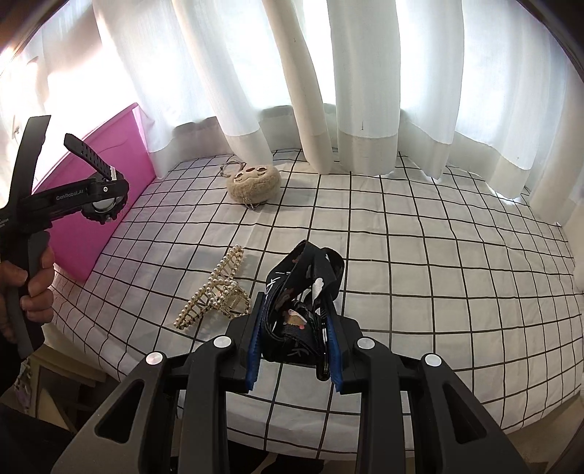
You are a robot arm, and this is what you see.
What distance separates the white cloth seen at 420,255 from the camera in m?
About 0.229m.
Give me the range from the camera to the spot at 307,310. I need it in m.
About 0.103m.
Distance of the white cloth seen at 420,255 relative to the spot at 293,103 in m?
About 0.256m.
